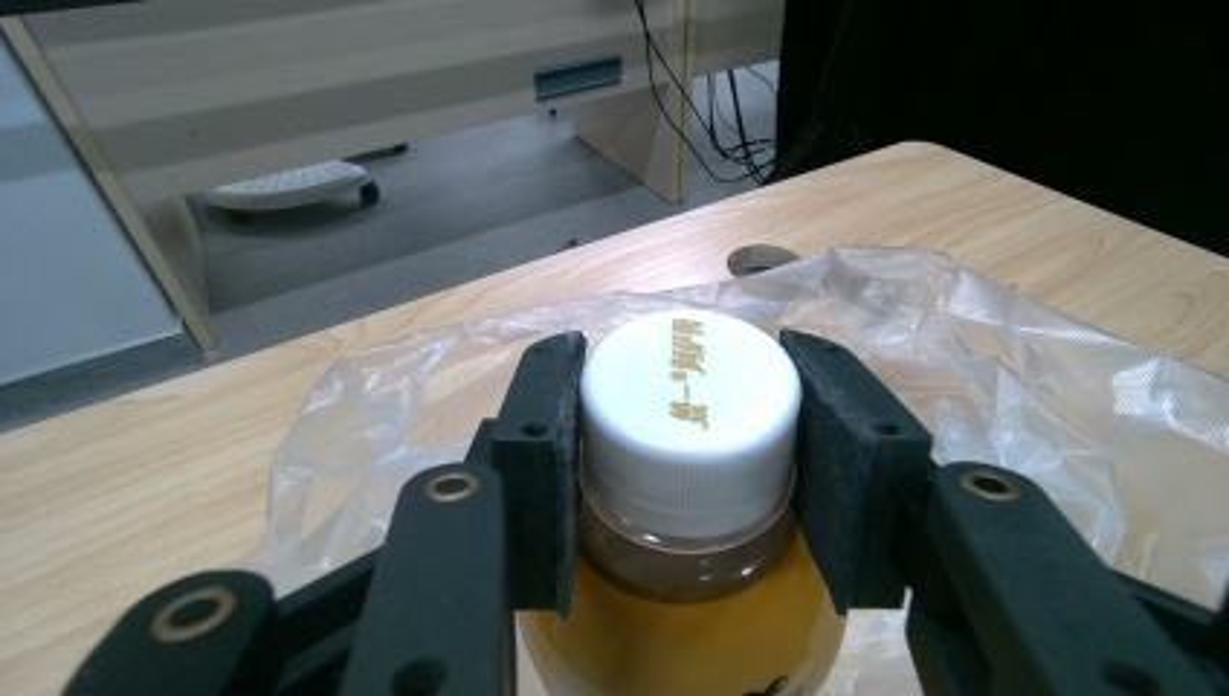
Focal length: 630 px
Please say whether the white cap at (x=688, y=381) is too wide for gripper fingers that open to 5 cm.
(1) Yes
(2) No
(2) No
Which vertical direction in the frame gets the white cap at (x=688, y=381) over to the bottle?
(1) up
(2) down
(2) down
